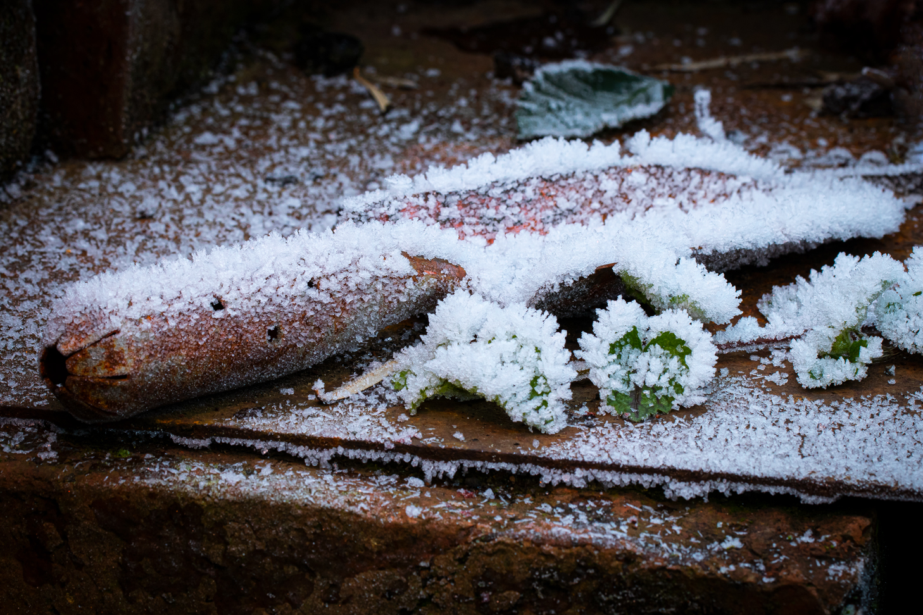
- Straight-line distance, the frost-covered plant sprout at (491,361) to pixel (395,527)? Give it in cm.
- Around 4.6 cm.
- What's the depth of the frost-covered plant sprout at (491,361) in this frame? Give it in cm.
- Around 20.5 cm.
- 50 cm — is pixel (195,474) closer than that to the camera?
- Yep.
